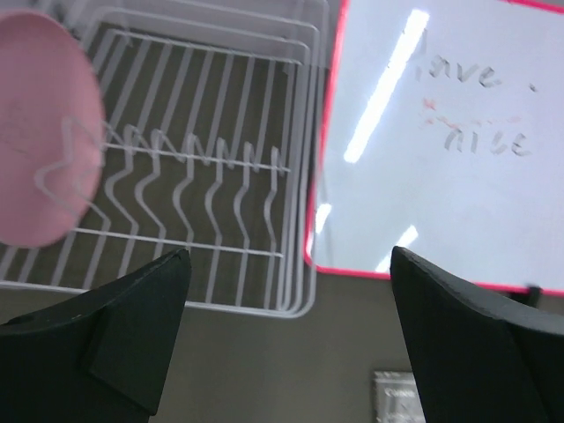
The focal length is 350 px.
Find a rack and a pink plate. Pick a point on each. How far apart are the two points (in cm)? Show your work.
Rack: at (212, 185), depth ≈ 42.0 cm
Pink plate: at (51, 107), depth ≈ 32.2 cm
Offset across the image ≈ 14.8 cm
Depth offset = 42.0 - 32.2 = 9.8 cm
Total distance = √(offset across the image² + depth offset²) = √(14.8² + 9.8²) = 17.8 cm
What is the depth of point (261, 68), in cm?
51.3
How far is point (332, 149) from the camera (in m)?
0.341
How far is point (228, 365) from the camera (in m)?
0.342
